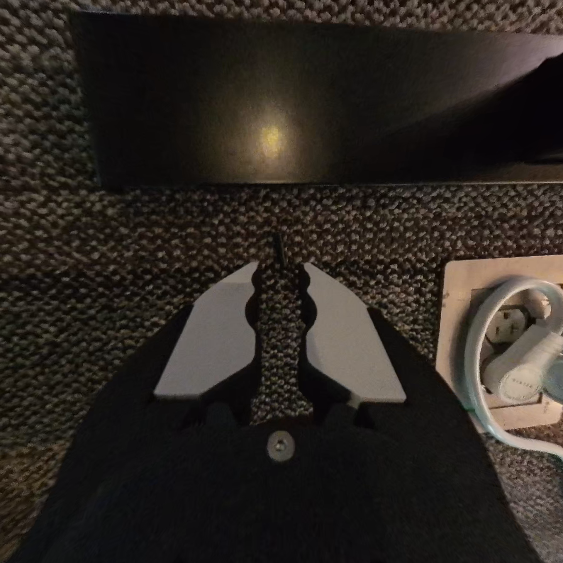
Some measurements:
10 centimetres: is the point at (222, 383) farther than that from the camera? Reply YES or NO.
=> NO
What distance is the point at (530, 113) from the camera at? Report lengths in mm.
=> 130 millimetres
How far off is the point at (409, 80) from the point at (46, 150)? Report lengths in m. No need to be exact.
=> 0.21 metres
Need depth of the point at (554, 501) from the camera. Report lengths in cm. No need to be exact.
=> 25 centimetres
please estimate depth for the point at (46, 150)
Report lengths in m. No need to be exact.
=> 0.14 metres
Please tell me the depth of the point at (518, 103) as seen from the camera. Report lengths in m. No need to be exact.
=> 0.13 metres
